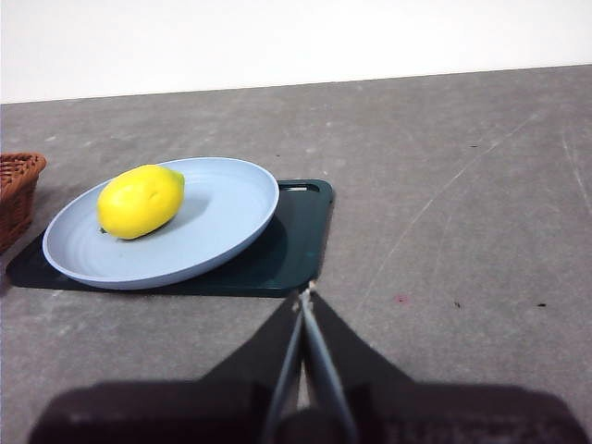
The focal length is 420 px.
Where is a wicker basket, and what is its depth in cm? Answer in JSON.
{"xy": [21, 168], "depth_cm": 39.2}
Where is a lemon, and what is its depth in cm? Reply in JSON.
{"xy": [142, 198], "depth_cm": 34.3}
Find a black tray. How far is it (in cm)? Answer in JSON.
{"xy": [280, 263], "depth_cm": 32.8}
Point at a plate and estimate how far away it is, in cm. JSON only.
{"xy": [227, 208], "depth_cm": 39.7}
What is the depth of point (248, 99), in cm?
69.7
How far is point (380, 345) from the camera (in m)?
0.260
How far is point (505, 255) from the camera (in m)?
0.314
